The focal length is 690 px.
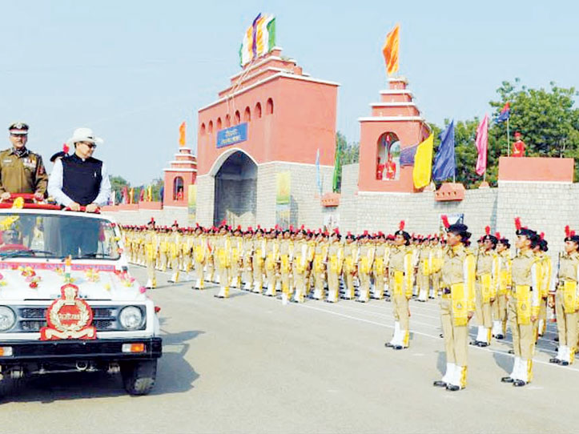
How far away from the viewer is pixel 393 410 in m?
6.67

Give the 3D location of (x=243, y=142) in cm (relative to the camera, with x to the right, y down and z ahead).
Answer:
(-257, -415, 3803)

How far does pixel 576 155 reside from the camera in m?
35.3

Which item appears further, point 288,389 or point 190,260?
point 190,260

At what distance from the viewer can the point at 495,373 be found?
8934 millimetres

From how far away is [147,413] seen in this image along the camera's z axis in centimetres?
625

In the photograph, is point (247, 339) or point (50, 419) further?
point (247, 339)

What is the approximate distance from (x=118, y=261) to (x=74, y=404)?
64.0 inches

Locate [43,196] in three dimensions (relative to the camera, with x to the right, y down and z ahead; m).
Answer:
(-3.17, -0.26, 8.83)

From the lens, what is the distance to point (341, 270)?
19.2 m

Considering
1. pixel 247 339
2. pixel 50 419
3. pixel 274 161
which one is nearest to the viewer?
pixel 50 419

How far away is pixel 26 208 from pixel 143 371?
2263mm

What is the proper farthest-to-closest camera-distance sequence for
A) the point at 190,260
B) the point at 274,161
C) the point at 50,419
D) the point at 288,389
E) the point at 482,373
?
the point at 274,161
the point at 190,260
the point at 482,373
the point at 288,389
the point at 50,419

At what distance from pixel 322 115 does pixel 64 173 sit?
28.0 meters

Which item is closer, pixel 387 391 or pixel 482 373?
pixel 387 391

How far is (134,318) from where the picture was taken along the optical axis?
659 centimetres

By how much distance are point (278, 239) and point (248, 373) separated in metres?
11.3

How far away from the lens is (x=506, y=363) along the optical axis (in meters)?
9.71

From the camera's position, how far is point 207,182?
139 feet

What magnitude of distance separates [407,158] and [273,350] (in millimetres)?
18620

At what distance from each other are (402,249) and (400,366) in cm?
239

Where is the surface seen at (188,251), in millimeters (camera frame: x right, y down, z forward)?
(-3793, 1309, 25787)

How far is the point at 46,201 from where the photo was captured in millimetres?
8011
